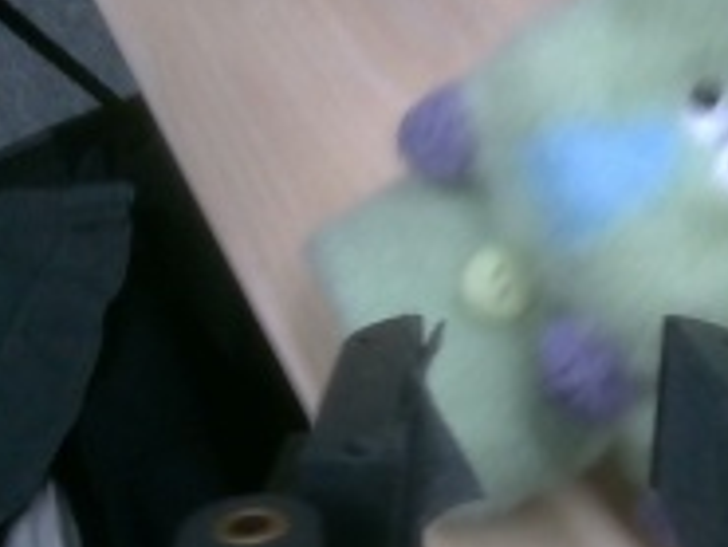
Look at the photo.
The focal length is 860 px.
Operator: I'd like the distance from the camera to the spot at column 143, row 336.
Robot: approximately 267 mm
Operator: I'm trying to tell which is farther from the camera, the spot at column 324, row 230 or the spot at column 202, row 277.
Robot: the spot at column 202, row 277
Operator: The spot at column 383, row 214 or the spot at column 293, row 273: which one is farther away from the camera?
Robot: the spot at column 293, row 273
